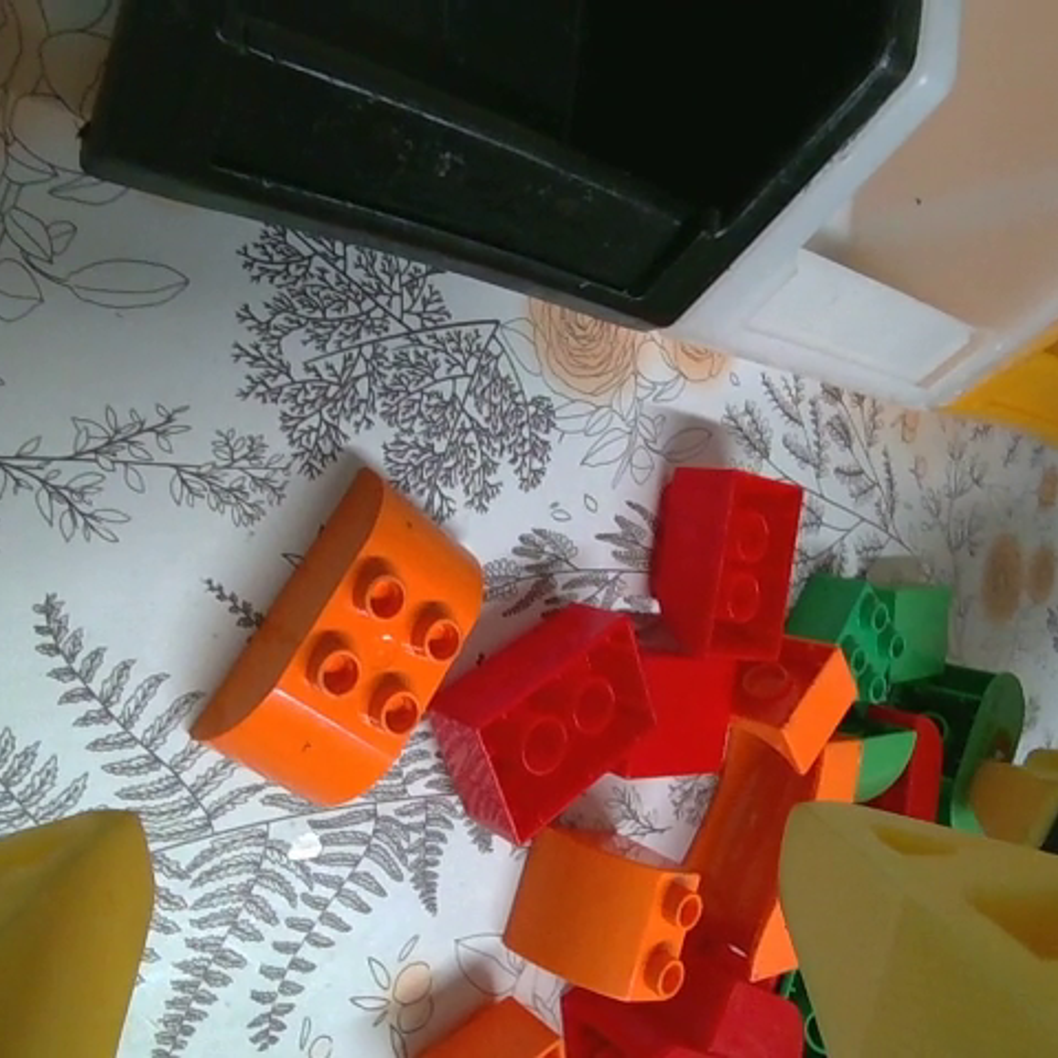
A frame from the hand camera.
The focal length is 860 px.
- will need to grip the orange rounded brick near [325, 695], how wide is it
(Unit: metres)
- 0.035 m
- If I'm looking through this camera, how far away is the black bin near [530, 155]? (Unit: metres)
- 0.144 m
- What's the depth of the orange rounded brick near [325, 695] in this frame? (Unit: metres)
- 0.156 m
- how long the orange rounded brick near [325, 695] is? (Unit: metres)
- 0.057 m
